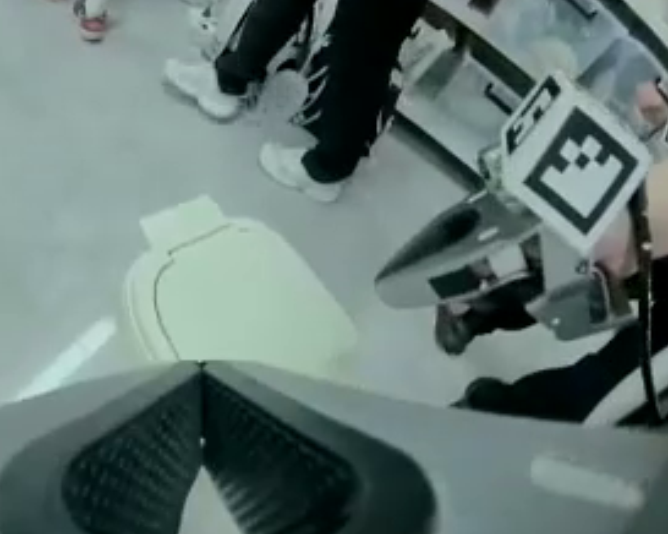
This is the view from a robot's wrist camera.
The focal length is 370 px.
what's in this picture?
a gripper's view of a pale yellowish object on a light floor, with people's legs and another device carrying a black-and-white marker nearby.
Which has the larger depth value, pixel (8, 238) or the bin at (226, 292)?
Pixel (8, 238)
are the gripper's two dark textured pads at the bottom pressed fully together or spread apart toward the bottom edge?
they're spread apart toward the bottom edge, with a gap between them.
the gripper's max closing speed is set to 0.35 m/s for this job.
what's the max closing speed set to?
it's set to 0.35 m/s.
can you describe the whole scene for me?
the camera looks past a gripper with dark textured pads toward a pale, rounded object and a light grey floor. someone in black trousers and white shoes stands near the top, by what look like shelves or drawers. on the right there's a grey pointed device with a cube covered in black-and-white square markers.
